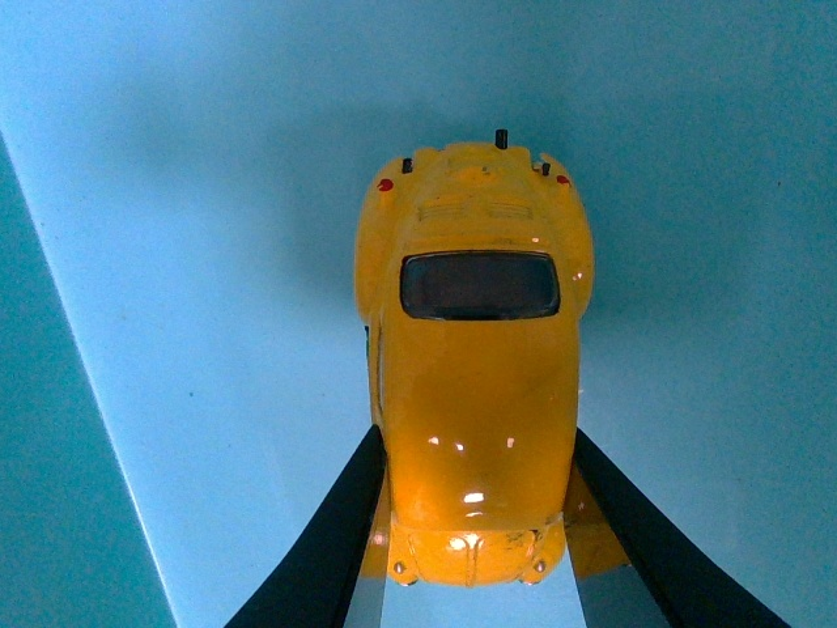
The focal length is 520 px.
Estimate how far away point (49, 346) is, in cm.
13.1
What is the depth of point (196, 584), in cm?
15.4
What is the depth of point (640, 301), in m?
0.128
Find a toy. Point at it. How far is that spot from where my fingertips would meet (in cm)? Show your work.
Where the fingertips would meet: pixel (463, 431), depth ≈ 10.2 cm
Toy: pixel (475, 249), depth ≈ 8.7 cm
Forward = object depth − fingertip depth = 8.7 − 10.2 = -1.5 cm
Right of the fingertips ≈ 0.1 cm
Down from the fingertips ≈ -3.3 cm
Straight-line distance = √(forward² + right² + down²) = √((-1.5)² + 0.1² + (-3.3)²) = 3.6 cm
